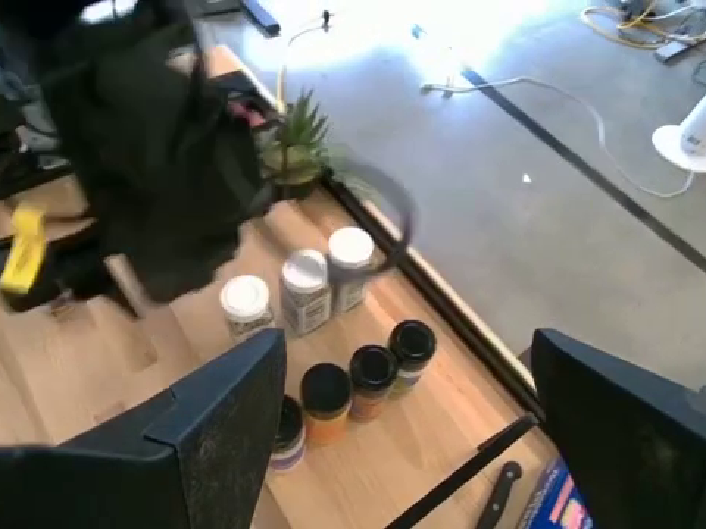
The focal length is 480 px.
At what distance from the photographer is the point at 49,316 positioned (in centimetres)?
58.2

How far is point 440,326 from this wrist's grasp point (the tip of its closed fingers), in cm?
52.4

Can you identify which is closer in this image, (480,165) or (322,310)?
(322,310)

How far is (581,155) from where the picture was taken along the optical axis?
2.059 metres

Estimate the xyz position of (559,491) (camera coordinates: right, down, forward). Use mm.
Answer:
(209, 230, 471)

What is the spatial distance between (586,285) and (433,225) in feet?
1.909

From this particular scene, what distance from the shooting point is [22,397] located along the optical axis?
526mm

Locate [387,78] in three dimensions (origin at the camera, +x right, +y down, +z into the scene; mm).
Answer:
(167, -885, 2260)

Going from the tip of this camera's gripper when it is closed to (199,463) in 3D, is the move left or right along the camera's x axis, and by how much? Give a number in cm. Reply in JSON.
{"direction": "left", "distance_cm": 3.4}

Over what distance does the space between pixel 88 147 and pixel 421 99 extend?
212.6cm

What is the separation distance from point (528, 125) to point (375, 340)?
1913mm

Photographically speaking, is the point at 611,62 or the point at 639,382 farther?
the point at 611,62

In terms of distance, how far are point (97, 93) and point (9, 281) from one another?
13.3 centimetres

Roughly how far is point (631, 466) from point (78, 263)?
316 mm

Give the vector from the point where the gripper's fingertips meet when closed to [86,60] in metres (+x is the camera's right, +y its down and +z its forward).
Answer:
(-0.131, -0.109, 0.103)

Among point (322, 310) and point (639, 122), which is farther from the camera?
point (639, 122)

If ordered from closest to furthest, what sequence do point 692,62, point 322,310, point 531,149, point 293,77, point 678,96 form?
1. point 322,310
2. point 531,149
3. point 293,77
4. point 678,96
5. point 692,62

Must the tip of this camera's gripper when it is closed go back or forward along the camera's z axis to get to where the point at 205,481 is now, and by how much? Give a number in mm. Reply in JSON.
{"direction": "back", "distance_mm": 43}

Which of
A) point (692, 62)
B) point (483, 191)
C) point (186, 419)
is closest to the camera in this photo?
point (186, 419)

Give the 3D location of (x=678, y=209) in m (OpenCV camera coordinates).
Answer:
(1.349, -0.228, 1.916)

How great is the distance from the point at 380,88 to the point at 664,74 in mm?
1578

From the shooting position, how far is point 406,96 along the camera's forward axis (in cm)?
219.9

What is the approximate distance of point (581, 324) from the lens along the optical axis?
1.568 m

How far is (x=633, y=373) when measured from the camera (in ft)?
0.259

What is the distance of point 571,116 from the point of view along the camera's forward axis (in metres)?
2.210

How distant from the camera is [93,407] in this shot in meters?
0.527

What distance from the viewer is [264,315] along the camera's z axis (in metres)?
0.459
